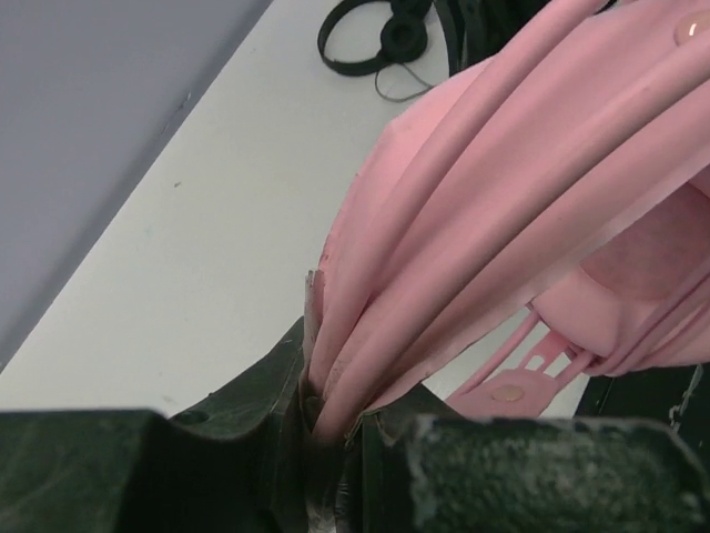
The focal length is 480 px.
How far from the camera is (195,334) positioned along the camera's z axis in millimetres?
629

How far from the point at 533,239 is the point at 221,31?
2.885 feet

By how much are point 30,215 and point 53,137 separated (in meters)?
0.11

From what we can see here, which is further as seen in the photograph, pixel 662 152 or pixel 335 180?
pixel 335 180

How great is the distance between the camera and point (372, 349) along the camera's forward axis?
3.26 inches

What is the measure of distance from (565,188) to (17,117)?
0.72 m

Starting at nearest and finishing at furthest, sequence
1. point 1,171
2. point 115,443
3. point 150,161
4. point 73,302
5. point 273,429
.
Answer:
point 115,443 → point 273,429 → point 1,171 → point 73,302 → point 150,161

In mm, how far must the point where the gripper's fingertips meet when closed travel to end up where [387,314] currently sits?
67

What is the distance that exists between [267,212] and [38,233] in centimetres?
33.0

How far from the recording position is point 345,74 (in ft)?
2.42

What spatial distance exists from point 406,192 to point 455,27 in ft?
1.10

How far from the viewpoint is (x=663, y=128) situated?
0.07 metres

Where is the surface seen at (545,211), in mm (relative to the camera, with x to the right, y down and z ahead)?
(31, -9, 77)

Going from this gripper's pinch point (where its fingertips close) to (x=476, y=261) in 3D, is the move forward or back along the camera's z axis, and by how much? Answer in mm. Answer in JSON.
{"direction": "back", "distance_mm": 72}

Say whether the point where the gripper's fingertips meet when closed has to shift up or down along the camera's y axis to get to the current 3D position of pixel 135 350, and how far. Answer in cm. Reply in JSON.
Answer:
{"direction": "down", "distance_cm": 9.4}

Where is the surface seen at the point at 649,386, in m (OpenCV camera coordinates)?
(0.296, 0.121, 0.476)

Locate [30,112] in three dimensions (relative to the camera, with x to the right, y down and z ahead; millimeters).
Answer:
(-413, -196, 611)

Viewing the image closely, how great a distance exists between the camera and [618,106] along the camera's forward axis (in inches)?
2.78

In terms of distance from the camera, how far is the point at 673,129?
7.4 cm

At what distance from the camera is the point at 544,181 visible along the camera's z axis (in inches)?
2.93

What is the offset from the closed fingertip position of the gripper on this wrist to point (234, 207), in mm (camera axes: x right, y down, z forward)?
(-169, -103, 544)

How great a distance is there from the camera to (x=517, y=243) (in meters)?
0.08

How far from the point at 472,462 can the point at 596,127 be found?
5.9 centimetres

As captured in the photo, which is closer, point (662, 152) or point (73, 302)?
point (662, 152)

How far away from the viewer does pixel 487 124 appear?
8.1cm

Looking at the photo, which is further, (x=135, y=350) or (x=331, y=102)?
(x=331, y=102)

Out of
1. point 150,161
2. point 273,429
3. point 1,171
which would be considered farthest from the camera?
point 150,161
